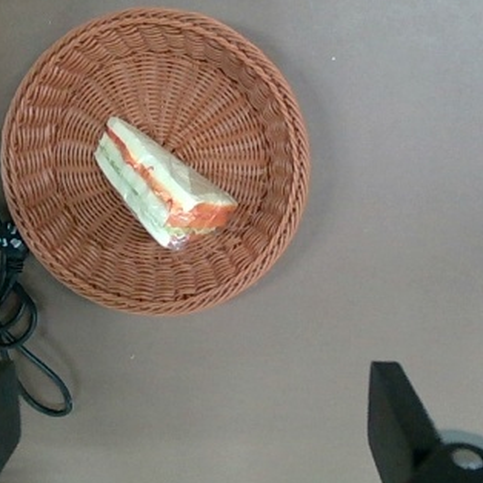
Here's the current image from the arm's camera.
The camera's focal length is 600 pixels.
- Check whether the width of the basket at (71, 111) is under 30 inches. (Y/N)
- Y
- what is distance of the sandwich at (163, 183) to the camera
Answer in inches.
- roughly 20.2 inches
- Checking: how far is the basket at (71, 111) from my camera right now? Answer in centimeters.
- roughly 59.4 centimeters
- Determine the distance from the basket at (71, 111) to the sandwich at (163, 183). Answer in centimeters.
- roughly 14.9 centimeters
